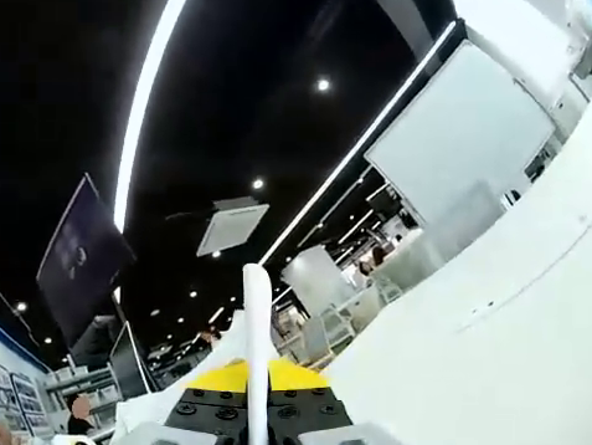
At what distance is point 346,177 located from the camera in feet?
15.472

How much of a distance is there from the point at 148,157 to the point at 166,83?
81.2 cm

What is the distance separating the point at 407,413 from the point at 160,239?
3.656 meters

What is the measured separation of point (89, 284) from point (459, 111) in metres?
1.607

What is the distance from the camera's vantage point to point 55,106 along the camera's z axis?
1239 mm

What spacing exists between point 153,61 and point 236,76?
1.090 meters

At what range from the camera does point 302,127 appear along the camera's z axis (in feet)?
11.011

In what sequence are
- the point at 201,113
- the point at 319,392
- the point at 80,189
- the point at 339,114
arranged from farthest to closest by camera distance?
the point at 339,114
the point at 201,113
the point at 80,189
the point at 319,392

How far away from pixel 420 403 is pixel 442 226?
2.915 ft

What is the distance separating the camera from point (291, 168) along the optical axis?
3.917 meters

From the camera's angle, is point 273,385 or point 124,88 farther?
point 124,88

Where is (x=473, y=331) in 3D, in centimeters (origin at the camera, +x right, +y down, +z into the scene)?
(24.6, 13.5, 27.0)

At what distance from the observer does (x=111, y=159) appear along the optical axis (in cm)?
196.6

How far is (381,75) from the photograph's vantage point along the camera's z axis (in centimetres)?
335.1

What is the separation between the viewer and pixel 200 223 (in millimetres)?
3545

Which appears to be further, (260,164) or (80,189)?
(260,164)

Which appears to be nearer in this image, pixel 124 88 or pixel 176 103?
pixel 124 88

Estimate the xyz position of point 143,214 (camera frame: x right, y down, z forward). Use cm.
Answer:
(-183.4, -12.9, 277.9)

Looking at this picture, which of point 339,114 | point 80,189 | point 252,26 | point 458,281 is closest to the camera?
point 458,281

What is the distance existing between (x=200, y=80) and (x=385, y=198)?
7.620 feet

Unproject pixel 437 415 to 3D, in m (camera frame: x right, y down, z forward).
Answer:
(0.142, 0.171, 0.167)

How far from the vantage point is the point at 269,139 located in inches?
126.02

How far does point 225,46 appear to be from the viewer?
74.72 inches
